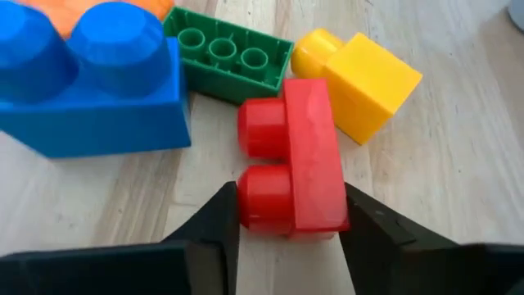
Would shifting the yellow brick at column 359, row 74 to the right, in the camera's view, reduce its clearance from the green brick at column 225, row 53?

No

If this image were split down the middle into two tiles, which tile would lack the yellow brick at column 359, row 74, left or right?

Left

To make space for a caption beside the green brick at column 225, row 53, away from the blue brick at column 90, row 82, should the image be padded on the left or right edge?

Right

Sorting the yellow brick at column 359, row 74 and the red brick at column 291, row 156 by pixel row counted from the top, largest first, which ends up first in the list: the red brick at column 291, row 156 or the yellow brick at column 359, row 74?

The red brick

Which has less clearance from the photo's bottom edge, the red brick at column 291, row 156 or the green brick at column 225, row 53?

The red brick

